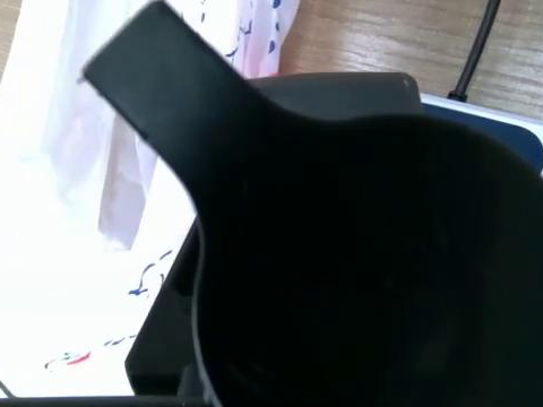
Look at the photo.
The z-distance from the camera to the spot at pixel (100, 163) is 12.0 in.
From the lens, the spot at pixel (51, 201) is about 11.4 in away.
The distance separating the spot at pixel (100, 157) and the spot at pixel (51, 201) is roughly 2.0 in.
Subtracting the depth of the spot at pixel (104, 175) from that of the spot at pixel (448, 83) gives -4.6 in.
